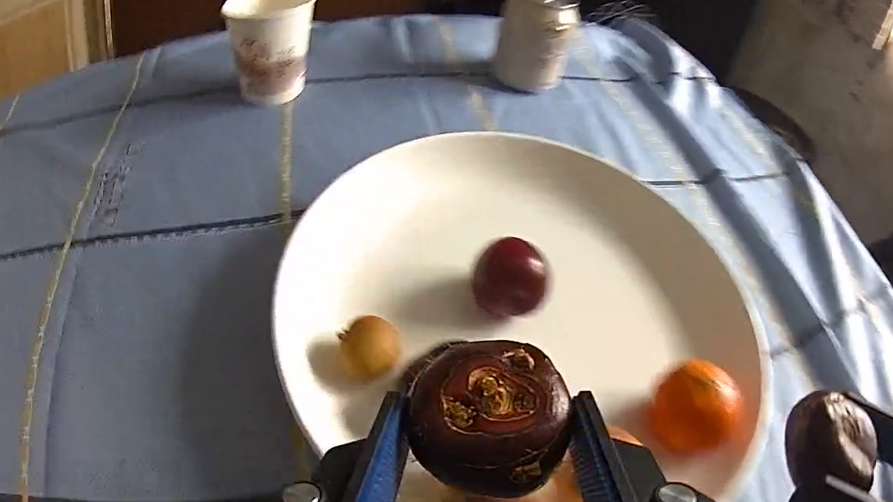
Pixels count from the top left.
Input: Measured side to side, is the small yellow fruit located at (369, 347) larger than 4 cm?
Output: no
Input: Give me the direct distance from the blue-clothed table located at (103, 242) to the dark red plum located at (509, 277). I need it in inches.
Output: Straight line: 9.9 in.
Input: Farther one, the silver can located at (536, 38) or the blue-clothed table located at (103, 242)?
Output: the silver can
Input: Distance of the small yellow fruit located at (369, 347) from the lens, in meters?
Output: Looks like 0.199 m.
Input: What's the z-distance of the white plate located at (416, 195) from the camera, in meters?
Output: Estimated at 0.277 m.
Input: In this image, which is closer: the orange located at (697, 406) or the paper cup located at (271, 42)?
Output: That's the orange.
